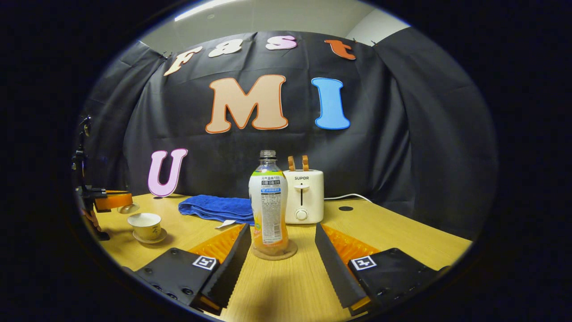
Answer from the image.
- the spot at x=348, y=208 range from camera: 19.4 inches.
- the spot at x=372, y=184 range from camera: 23.4 inches.
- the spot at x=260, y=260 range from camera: 8.1 inches.
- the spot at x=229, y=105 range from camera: 21.7 inches.
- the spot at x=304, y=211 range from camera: 14.3 inches.
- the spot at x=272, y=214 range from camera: 7.9 inches.
